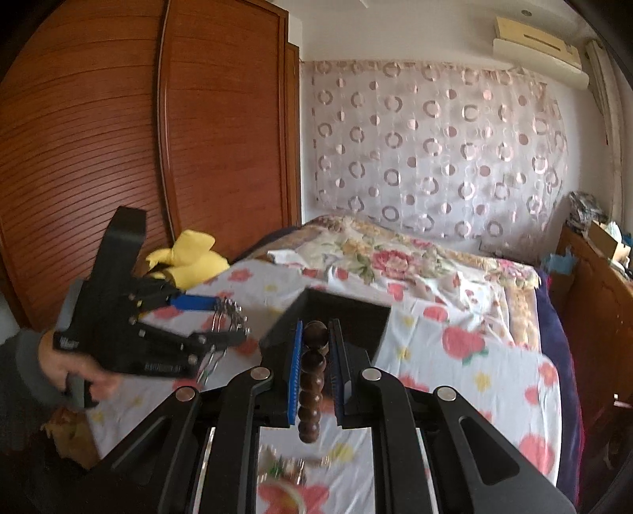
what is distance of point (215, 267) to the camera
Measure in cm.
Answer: 74.8cm
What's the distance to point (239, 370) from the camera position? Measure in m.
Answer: 0.290m
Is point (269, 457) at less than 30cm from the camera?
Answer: Yes
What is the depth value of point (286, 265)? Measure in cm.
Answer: 93.0cm
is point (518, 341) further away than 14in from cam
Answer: Yes
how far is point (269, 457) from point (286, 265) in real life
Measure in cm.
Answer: 77.0cm
